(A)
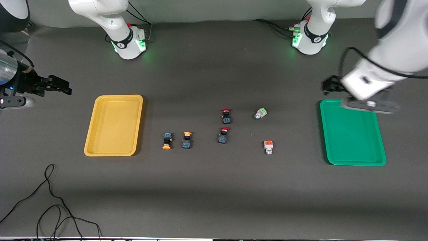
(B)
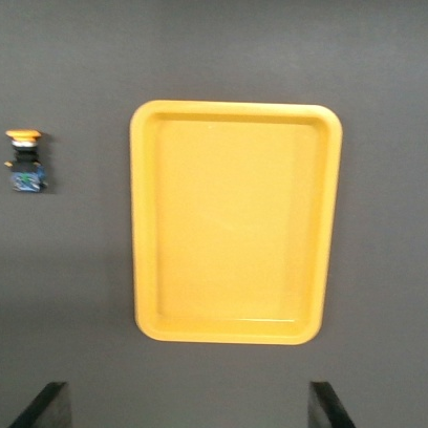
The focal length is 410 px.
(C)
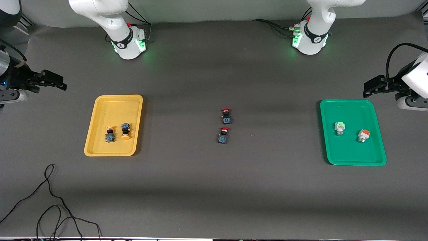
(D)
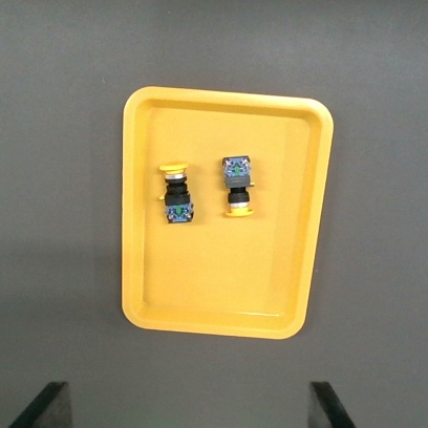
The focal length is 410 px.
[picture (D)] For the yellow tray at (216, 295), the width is 26.7 cm.
